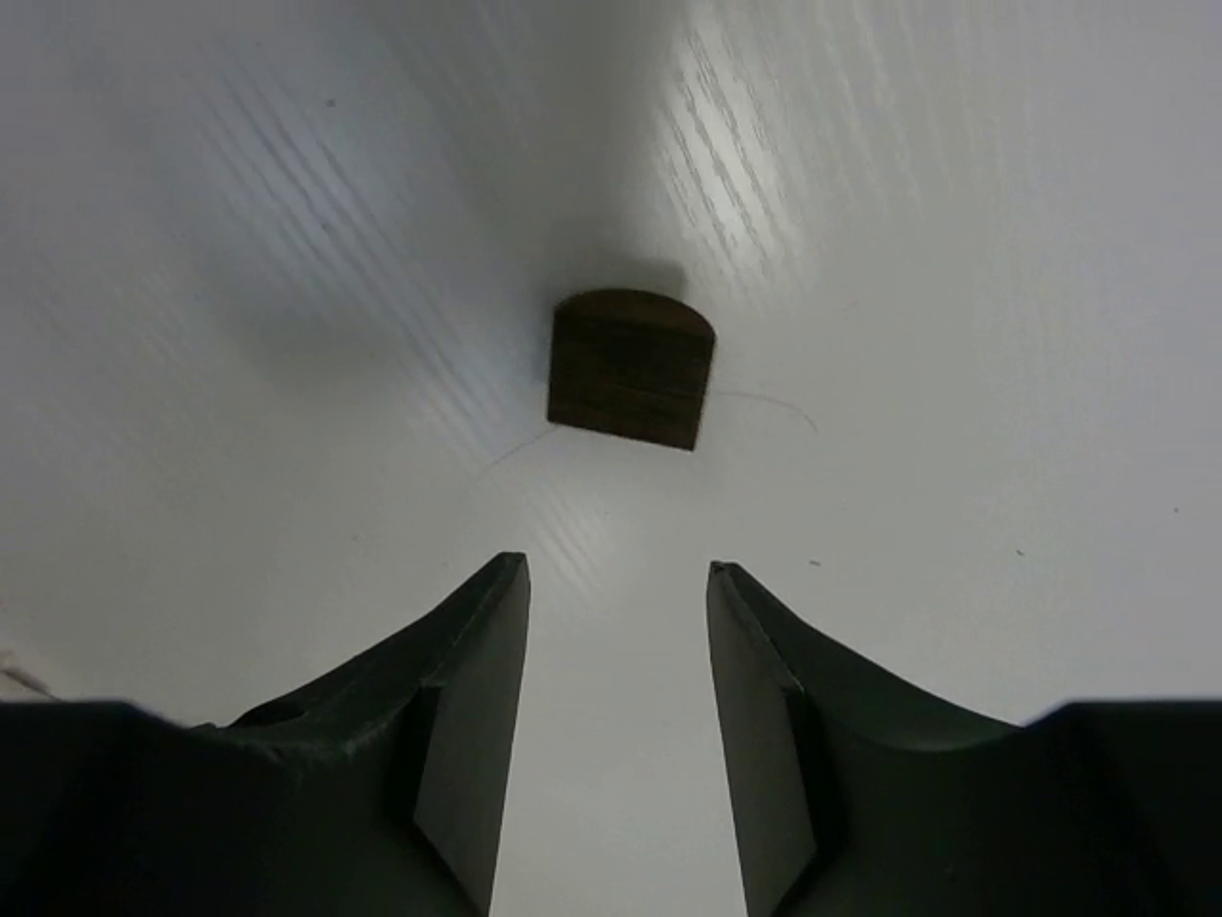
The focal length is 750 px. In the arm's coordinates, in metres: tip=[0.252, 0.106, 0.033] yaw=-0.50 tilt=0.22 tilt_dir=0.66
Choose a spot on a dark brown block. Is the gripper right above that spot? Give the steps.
Dark brown block: at (631, 369)
Where the gripper would land: (593, 426)
Gap right in the image ≈ 0.008 m
Gap up in the image ≈ 0.024 m
Image right, in the arm's axes = (cos(yaw), sin(yaw)) = (cos(-0.50), sin(-0.50)) = (0.878, -0.479)
Image up, in the arm's axes = (-sin(yaw), cos(yaw)) = (0.479, 0.878)
Move = gap right × image right + gap up × image up = 0.008 × (0.878, -0.479) + 0.024 × (0.479, 0.878) = (0.019, 0.017) m
Target = tip + move = (0.252, 0.106) + (0.019, 0.017) = (0.271, 0.123) m
Distance to move = √(0.019² + 0.017²) = 0.025 m
Lined up (within 0.02 m)? 0.025 ≥ 0.02, so no
